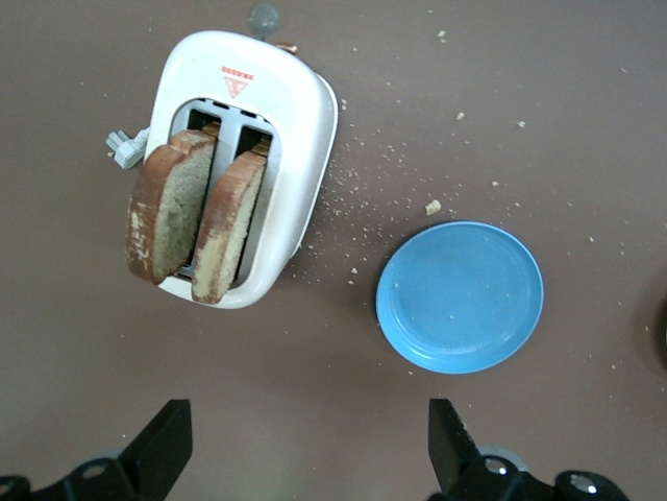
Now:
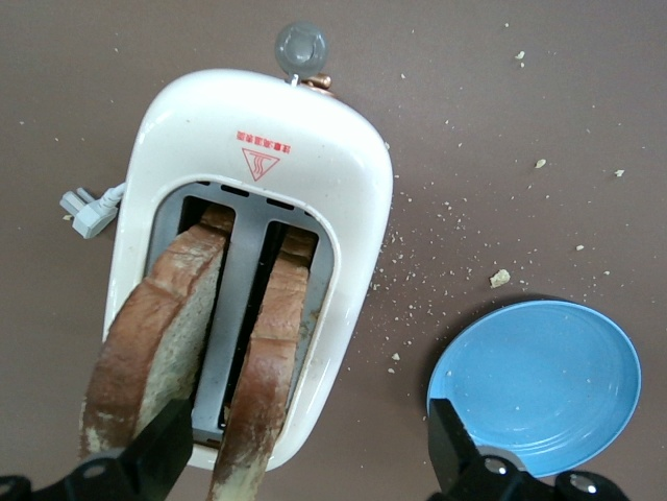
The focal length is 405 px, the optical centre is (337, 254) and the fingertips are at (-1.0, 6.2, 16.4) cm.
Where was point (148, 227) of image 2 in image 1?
[168, 127]
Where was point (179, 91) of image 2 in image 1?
[188, 42]
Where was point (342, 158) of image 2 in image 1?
[285, 83]
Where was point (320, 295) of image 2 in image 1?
[274, 176]
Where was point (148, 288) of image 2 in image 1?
[167, 147]
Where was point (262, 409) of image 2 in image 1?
[224, 204]
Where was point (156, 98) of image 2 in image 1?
[174, 47]
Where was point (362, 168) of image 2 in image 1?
[297, 90]
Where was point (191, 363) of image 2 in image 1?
[192, 218]
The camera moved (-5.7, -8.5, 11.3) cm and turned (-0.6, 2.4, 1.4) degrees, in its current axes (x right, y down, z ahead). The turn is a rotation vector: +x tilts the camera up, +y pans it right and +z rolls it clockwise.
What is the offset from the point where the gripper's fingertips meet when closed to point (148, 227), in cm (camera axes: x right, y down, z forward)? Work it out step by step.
Same point in image 1: (168, 127)
Lens distortion: small
With the camera's turn undone = (168, 127) rotated by (0.6, -2.4, -1.4) degrees = (144, 124)
Shift in y = 124 - 227 = -103 px
Pixels from centre = 124 - 254 = -130 px
Depth = (focal length * move down - pixels from centre * move ahead) / shift = (405 * (-8.5) - (-130) * 11.3) / (-103) = (-3442.5 - (-1469)) / (-103) = -1973.5 / (-103) = 19.2 cm
Right of the camera = (x - centre x) * depth / focal length = (148 - 337) * 19.2 / 405 = -9.0 cm
Down from the camera = (y - centre y) * depth / focal length = (227 - 254) * 19.2 / 405 = -1.3 cm
Offset = (right, down, depth) - fingertips = (-9.0, -1.3, 19.2) - (-1.0, 6.2, 16.4) = (-8.0, -7.5, 2.8) cm
Between the fingers? no
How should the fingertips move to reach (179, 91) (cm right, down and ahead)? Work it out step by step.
Same point in image 1: (188, 42)
Lens distortion: small
With the camera's turn undone = (188, 42) rotated by (0.6, -2.4, -1.4) degrees = (162, 37)
Shift in y = 37 - 91 = -54 px
Pixels from centre = 37 - 254 = -217 px
Depth = (focal length * move down - pixels from centre * move ahead) / shift = (405 * (-8.5) - (-217) * 11.3) / (-54) = (-3442.5 - (-2452.1)) / (-54) = -990.4 / (-54) = 18.3 cm
Right of the camera = (x - centre x) * depth / focal length = (179 - 337) * 18.3 / 405 = -7.1 cm
Down from the camera = (y - centre y) * depth / focal length = (91 - 254) * 18.3 / 405 = -7.4 cm
Offset = (right, down, depth) - fingertips = (-7.1, -7.4, 18.3) - (-1.0, 6.2, 16.4) = (-6.1, -13.6, 1.9) cm
Between the fingers? no
